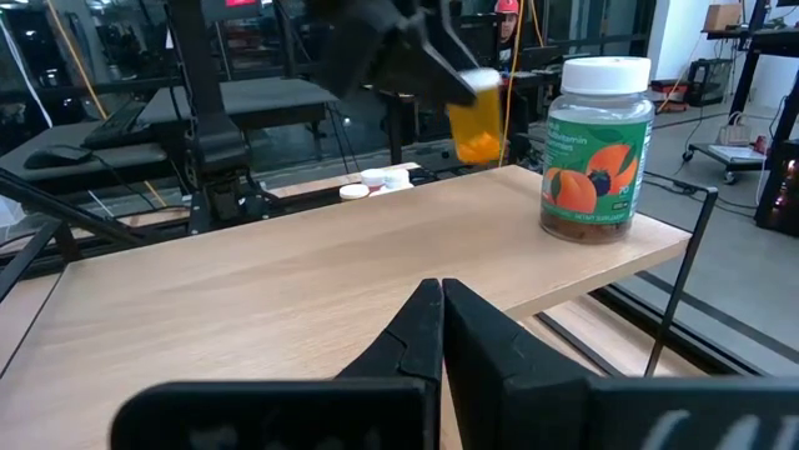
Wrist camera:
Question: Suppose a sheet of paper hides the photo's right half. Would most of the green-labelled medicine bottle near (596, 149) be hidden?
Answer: yes

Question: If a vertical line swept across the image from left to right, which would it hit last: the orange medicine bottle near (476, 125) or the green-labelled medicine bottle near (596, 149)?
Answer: the green-labelled medicine bottle

